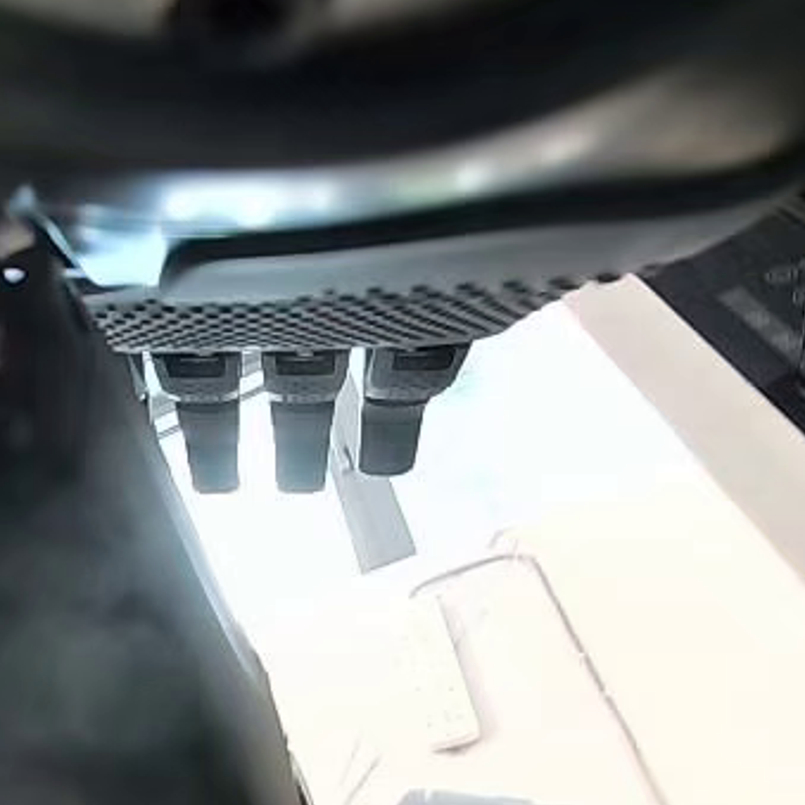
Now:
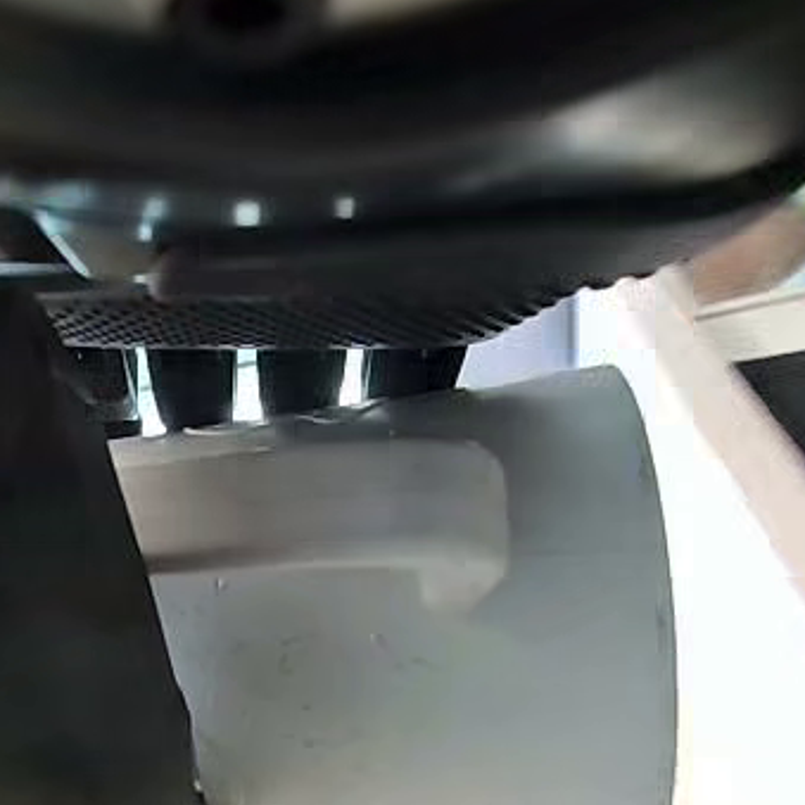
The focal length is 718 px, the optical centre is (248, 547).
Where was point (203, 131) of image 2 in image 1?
on the gripper
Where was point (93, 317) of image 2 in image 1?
on the gripper
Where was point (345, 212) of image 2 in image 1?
on the gripper
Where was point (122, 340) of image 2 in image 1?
on the gripper
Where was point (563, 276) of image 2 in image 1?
on the gripper
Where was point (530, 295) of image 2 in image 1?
on the gripper
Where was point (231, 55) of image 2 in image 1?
on the gripper
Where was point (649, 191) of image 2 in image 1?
on the gripper
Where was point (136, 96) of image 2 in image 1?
on the gripper
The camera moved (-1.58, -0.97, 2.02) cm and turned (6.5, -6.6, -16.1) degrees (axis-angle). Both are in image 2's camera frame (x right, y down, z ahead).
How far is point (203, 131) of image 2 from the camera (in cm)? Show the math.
Match in image 1: it moves with the camera, so can't triangulate
Depth by eye ~ 4.8 cm
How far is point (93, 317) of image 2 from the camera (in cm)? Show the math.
Match in image 1: it moves with the camera, so can't triangulate
Depth by eye ~ 6.8 cm
